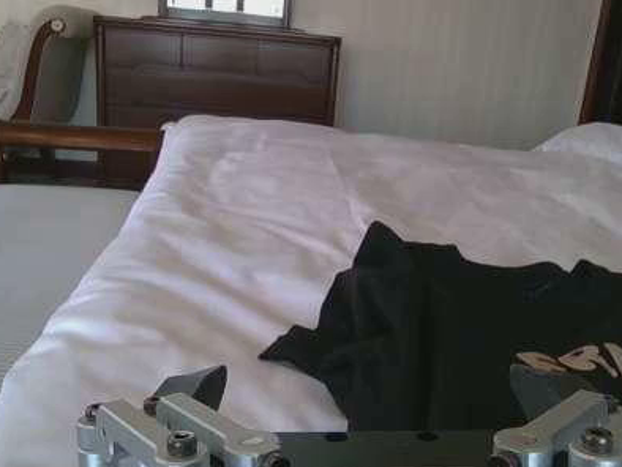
the depth at the T-shirt at pixel [460, 322] (metres)? Answer in a sentence.
Answer:
It's roughly 0.51 meters from the lens.
What distance separates the bed at pixel [302, 198] from the camera (metres)? Tell me briefly.
Answer:
Looks like 0.90 meters.
I need to know which is nearer the camera, the spot at [245, 22] or the spot at [321, 158]. Answer in a sentence.
Answer:
The spot at [321, 158] is the nearer one.
the spot at [487, 125] further from lens than the spot at [504, 303]
Reply YES or NO.
Answer:
YES
Tell me if the spot at [408, 5] is nearer to the camera than 8 meters. Reply YES or NO.
Answer:
YES
From this vantage point, how far off is the spot at [567, 74] (metres)? Tell me briefly.
Answer:
Depth: 3.64 meters.
